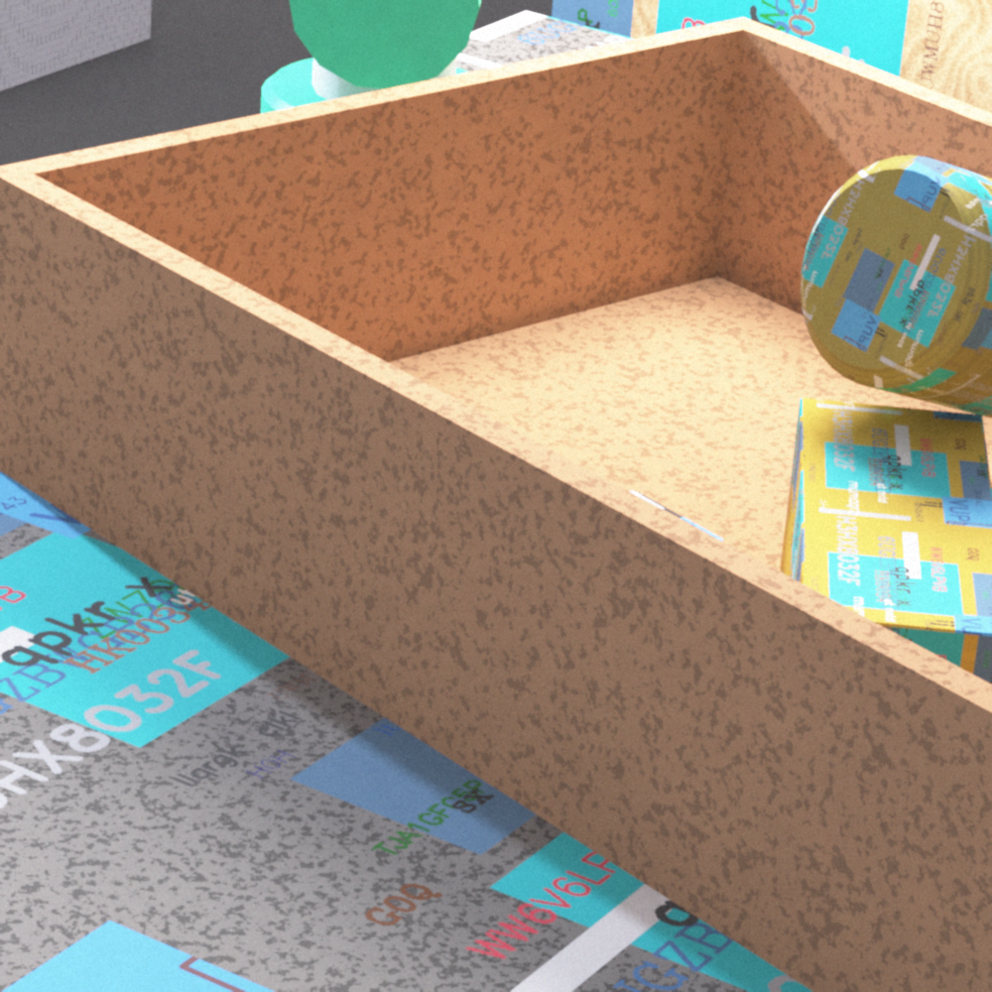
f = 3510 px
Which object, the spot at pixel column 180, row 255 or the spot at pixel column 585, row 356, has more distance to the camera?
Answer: The spot at pixel column 585, row 356.
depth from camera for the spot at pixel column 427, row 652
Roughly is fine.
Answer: 1.2 m.
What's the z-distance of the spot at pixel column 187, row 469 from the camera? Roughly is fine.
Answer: 1.3 m.
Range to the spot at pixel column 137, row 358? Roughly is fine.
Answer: 1.3 m.
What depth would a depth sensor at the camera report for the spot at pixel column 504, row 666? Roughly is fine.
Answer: 1.1 m.
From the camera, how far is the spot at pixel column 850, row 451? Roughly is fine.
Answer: 1.3 m.
